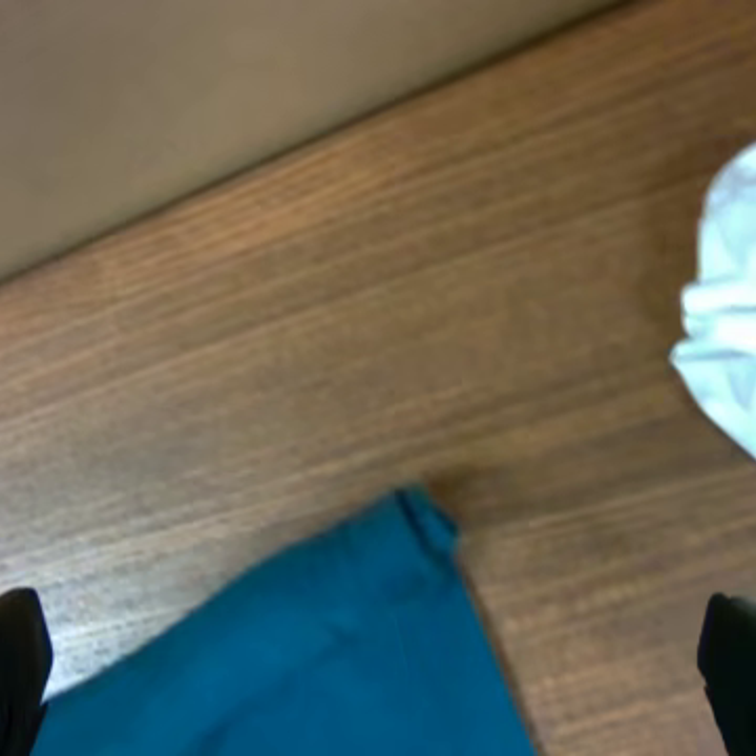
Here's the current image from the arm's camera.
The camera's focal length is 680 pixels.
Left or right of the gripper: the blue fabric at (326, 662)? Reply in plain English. Relative to the end effector, the blue fabric at (326, 662) falls on the left.
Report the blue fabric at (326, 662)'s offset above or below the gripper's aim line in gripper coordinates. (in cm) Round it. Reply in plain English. In the end effector's frame, the vertical correction needed to align with the blue fabric at (326, 662) is 7 centimetres down.
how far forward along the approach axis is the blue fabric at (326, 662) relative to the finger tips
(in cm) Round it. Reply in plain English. The forward distance from the fingertips along the gripper's axis to the blue fabric at (326, 662) is 6 centimetres.
